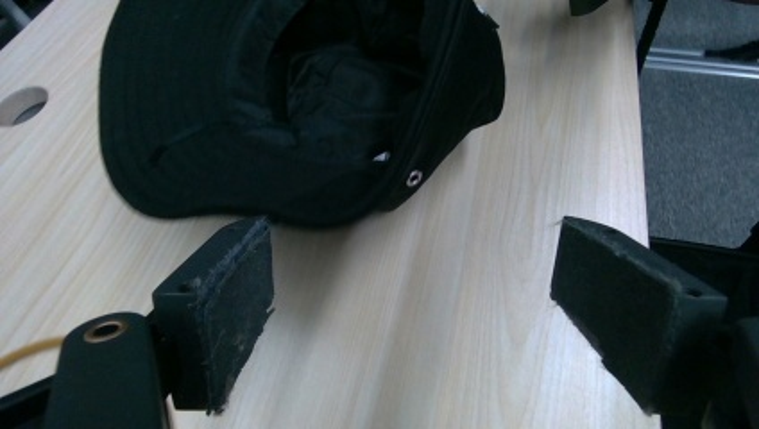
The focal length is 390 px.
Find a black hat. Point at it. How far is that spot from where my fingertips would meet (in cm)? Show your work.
Where the fingertips would meet: pixel (412, 240), depth ~ 11.4 cm
Black hat: pixel (290, 106), depth ~ 30.4 cm
Forward = object depth - fingertip depth = 30.4 - 11.4 = 19.0 cm
Right of the fingertips ~ -7.9 cm
Down from the fingertips ~ -9.3 cm
Total distance = sqrt(forward**2 + right**2 + down**2) = sqrt(19.0**2 + (-7.9)**2 + (-9.3)**2) = 22.6 cm
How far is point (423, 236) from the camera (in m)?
0.249
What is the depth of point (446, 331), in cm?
21.9
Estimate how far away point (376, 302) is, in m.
0.231
